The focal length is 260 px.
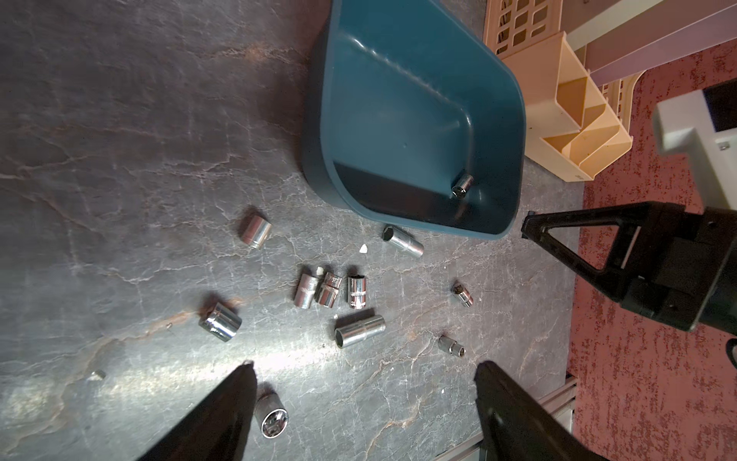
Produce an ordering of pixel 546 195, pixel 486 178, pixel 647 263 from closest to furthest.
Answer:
pixel 647 263
pixel 486 178
pixel 546 195

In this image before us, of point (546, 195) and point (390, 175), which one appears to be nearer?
point (390, 175)

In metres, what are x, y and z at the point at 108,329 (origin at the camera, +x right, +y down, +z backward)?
(-0.148, 0.054, -0.148)

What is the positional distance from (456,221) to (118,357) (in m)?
0.314

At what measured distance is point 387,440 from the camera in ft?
0.910

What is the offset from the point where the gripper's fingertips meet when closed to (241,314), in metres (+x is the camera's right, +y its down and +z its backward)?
(-0.091, 0.008, -0.095)

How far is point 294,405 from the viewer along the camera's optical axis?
8.49 inches

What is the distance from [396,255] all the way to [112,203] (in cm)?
22.2

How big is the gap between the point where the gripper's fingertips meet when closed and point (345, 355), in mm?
160

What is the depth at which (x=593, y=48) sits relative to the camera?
0.307m

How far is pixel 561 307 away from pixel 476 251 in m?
0.355

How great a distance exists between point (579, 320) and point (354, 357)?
0.664 meters

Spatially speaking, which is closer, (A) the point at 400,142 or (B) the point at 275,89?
(B) the point at 275,89

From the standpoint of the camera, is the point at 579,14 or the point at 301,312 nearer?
the point at 301,312

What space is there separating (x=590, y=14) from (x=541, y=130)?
0.108 metres

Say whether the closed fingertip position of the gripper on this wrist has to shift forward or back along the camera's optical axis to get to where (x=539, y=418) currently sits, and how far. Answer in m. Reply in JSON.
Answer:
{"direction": "back", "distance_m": 0.029}

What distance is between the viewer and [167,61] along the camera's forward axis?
0.159 meters

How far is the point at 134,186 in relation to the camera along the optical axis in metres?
0.153

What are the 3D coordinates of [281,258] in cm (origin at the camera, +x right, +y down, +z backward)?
(-6.6, 2.2, -20.4)

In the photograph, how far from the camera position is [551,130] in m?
0.326

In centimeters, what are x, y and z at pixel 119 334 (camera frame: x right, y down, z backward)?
(-14.4, 5.8, -15.1)

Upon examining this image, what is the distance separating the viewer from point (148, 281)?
15.8cm

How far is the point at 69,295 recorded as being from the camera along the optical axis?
139 mm

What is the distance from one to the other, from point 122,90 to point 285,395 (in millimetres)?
223

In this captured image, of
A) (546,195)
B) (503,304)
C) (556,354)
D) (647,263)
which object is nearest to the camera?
(647,263)

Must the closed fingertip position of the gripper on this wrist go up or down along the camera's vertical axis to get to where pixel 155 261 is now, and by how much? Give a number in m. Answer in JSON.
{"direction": "up", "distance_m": 0.032}

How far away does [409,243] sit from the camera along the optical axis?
0.261 metres
